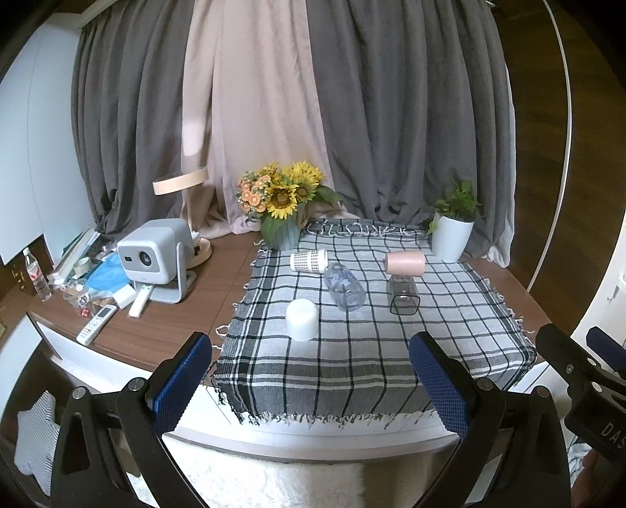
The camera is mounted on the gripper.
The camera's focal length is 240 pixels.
If you measured straight from the white cup at pixel 301,319 to the point at 372,424 with a ruler, what would you get? In inches, please.
12.4
depth from camera for the patterned cup at pixel 308,260
In inches, please.
24.4
Please tell me the depth of the projector at pixel 155,257 as seen from the camera. In inches, please.
17.7
The sunflower vase at pixel 283,208 or the checked cloth at pixel 352,351: which one is nearer the camera?
checked cloth
Tell me how far into the scene the white potted plant at pixel 451,231 sits, measured from the camera. In inches, please.
25.3
Tell me which of the pink cup at pixel 405,263 and the white cup at pixel 301,319 is more distant from the lens.
pink cup
